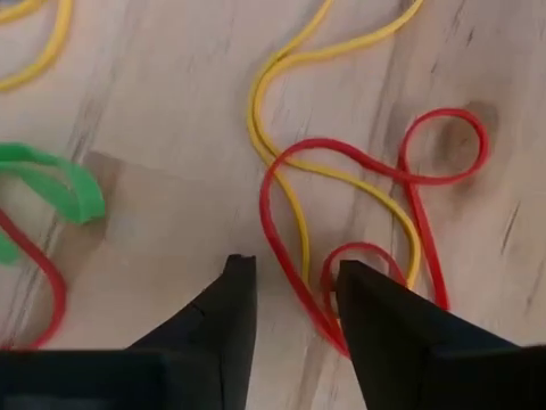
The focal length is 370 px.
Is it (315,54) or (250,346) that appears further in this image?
(315,54)

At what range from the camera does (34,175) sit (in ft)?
0.367

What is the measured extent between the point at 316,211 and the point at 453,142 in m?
0.048

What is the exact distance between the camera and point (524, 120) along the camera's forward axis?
11.9 centimetres

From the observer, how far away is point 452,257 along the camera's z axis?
0.374ft

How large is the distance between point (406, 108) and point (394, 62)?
16 millimetres

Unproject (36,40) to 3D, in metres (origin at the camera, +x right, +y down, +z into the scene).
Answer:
(-0.076, -0.053, 0.116)

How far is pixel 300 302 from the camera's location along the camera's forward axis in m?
0.111

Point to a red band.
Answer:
(276,216)

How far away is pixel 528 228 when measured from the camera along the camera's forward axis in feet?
0.379

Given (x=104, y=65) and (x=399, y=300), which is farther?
(x=104, y=65)

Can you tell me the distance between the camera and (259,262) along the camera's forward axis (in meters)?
0.112

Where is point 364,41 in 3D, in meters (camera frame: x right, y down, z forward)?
(0.029, -0.052, 0.118)

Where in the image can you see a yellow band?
(302, 231)

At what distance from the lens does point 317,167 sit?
11.4cm

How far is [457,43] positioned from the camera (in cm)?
12.1

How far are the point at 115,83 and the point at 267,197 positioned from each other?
0.060 metres

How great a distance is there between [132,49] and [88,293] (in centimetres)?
7.7

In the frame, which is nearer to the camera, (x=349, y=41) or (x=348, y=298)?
(x=348, y=298)
